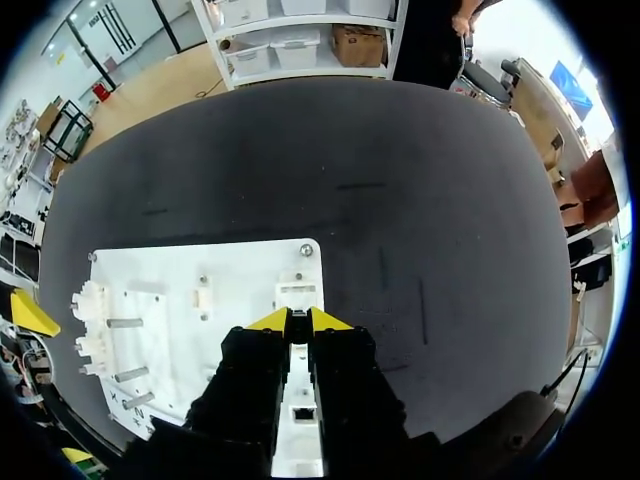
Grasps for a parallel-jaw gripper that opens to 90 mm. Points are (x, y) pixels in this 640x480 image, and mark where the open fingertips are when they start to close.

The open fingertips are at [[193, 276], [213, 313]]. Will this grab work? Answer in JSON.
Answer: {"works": false, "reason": "slips"}

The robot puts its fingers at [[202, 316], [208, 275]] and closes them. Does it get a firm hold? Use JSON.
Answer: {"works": false, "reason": "slips"}

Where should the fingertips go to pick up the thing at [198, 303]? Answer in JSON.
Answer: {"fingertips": [[188, 291], [223, 300]]}

